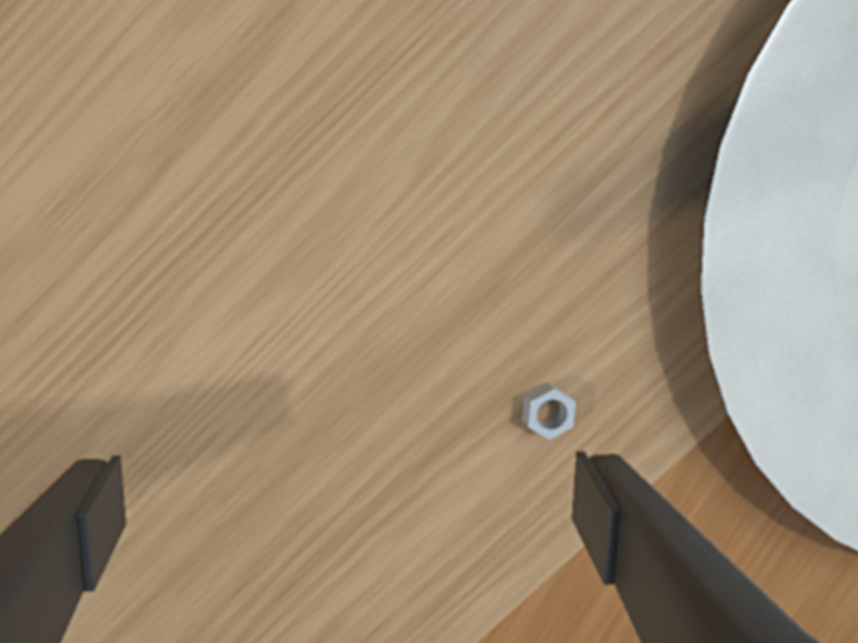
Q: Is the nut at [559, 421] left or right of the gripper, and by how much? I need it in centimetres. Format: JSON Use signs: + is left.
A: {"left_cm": -5.9}
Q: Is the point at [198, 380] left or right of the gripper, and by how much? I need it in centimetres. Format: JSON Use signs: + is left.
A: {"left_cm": 4.1}
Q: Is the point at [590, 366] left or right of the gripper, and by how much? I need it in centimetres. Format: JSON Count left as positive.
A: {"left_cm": -6.8}
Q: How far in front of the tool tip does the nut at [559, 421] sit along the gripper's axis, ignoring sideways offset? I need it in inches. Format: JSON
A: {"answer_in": 3.8}
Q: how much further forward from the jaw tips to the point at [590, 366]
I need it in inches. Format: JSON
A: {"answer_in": 4.0}
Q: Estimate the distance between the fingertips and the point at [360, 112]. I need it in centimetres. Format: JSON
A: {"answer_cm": 11.5}
